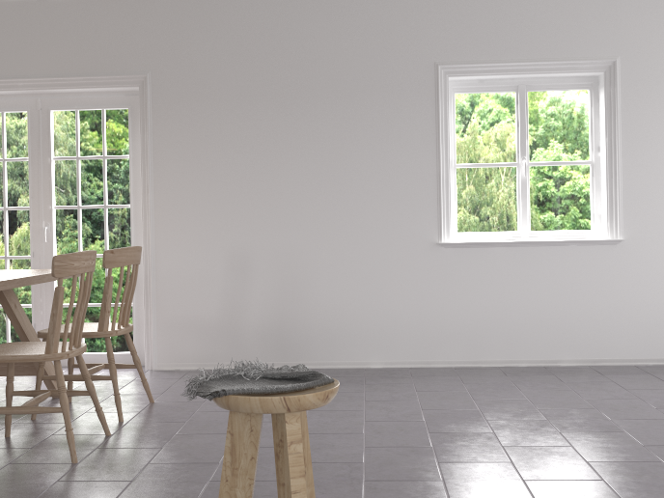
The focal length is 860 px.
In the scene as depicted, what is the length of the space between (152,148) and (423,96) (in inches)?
75.8

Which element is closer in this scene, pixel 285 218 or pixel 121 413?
pixel 121 413

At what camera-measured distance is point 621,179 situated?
585cm

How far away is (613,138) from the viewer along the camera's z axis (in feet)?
19.2

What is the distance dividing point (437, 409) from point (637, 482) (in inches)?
56.6

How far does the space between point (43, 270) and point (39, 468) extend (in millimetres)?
1970

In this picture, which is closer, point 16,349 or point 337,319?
point 16,349

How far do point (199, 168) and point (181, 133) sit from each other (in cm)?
27

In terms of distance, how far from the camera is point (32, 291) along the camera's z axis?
6.23 m

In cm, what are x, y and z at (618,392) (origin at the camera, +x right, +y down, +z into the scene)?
(164, 82, 497)

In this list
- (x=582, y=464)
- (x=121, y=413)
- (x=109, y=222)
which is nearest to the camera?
(x=582, y=464)

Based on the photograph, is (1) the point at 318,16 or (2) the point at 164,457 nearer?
(2) the point at 164,457

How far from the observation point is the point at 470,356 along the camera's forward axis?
5934mm

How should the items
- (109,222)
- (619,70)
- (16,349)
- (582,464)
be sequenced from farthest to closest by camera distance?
(109,222) → (619,70) → (16,349) → (582,464)

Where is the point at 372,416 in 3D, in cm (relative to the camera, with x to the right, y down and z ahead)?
(21, 87, 445)

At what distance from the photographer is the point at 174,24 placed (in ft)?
19.5

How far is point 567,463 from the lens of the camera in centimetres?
353

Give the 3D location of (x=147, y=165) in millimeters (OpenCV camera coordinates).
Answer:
(-1302, -588, 5988)

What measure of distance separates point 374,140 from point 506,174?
981 millimetres

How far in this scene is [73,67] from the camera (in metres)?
5.98

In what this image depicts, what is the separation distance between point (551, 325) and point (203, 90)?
2907 mm

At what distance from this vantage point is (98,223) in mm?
6225

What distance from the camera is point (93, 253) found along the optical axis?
12.8ft
